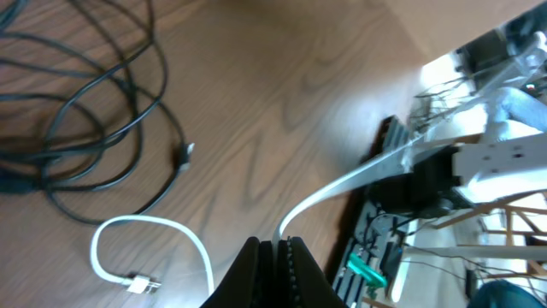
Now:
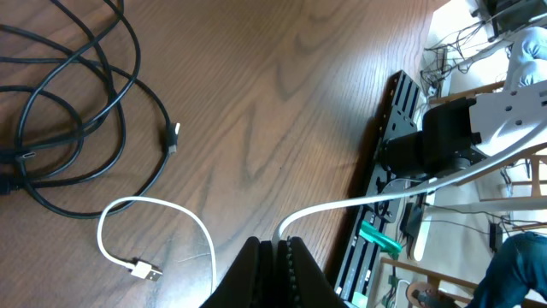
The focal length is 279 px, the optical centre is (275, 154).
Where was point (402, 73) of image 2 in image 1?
[394, 117]
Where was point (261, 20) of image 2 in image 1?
[273, 58]
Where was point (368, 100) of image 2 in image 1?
[362, 140]
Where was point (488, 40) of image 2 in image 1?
[469, 94]
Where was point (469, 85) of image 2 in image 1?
[451, 134]
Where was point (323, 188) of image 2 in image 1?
[317, 218]
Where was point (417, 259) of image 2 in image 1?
[394, 300]
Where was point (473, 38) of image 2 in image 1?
[456, 91]
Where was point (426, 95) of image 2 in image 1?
[412, 138]
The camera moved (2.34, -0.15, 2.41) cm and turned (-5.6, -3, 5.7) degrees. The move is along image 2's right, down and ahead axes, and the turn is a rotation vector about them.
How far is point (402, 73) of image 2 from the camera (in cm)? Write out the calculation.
In image 1: (394, 117)
Lens distortion: small
Corrected for the turn = (394, 117) rotated by (5.6, 3, -5.7) degrees = (408, 75)
Parallax in x = 408 - 402 = 6 px, too small to triangulate
Depth by eye ≈ 53.9 cm
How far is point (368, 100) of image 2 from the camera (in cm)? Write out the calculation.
In image 1: (362, 140)
Lens distortion: small
Corrected for the turn = (362, 140) rotated by (5.6, 3, -5.7) degrees = (376, 102)
Parallax in x = 376 - 368 = 8 px, too small to triangulate
Depth by eye ≈ 50.2 cm
